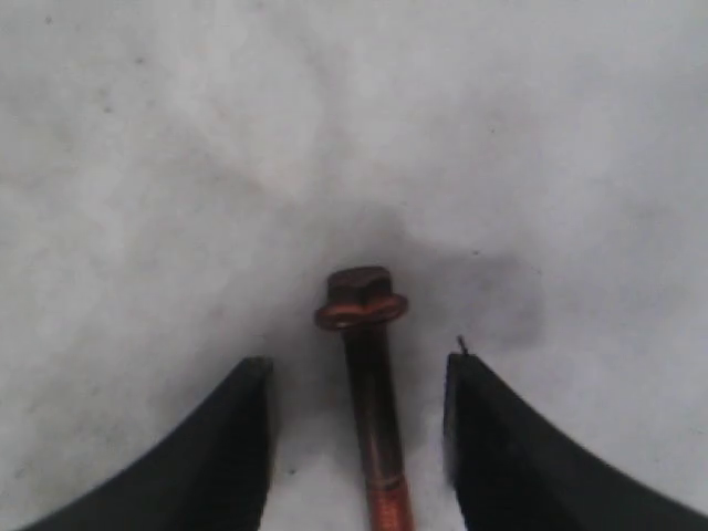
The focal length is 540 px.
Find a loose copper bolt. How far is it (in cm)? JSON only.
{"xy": [365, 365], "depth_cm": 12.0}
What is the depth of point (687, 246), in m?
0.14
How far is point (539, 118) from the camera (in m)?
0.13
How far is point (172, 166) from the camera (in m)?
0.11
